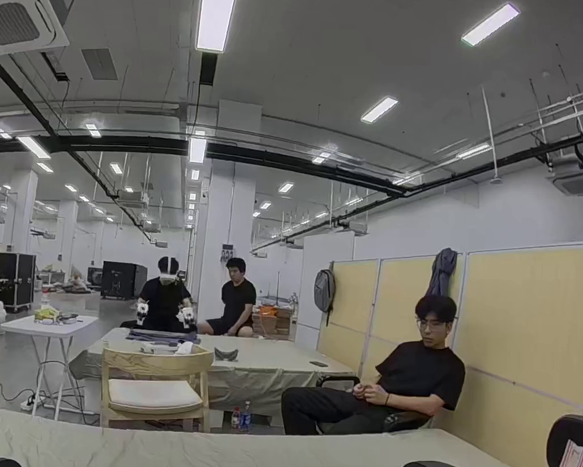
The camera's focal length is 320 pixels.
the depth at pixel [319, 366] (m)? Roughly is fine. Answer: 2.3
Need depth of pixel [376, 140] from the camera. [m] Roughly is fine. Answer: 8.4
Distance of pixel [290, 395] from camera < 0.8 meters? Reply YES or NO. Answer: NO
